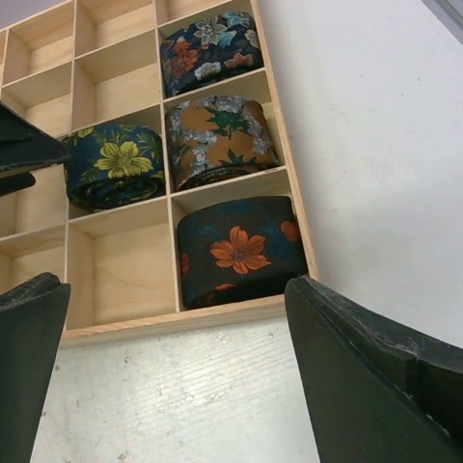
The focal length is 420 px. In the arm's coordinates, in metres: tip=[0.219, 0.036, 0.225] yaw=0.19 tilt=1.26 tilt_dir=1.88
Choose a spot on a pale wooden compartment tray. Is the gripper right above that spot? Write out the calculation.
Pale wooden compartment tray: at (67, 65)
Spot straight below the gripper: (273, 346)
Gap right in the image: about -0.216 m
Gap up in the image: about 0.335 m
Image right, in the arm's axes = (cos(yaw), sin(yaw)) = (cos(0.19), sin(0.19)) = (0.982, 0.189)
Image up, in the arm's axes = (-sin(yaw), cos(yaw)) = (-0.189, 0.982)
Move = gap right * image right + gap up * image up = -0.216 * (0.982, 0.189) + 0.335 * (-0.189, 0.982) = (-0.275, 0.288) m
New position = tip + move = (0.219, 0.036) + (-0.275, 0.288) = (-0.056, 0.324) m
Length of the move = sqrt((-0.275)^2 + 0.288^2) = 0.398 m
Lined up (within 0.02 m)? 0.398 >= 0.02, so no
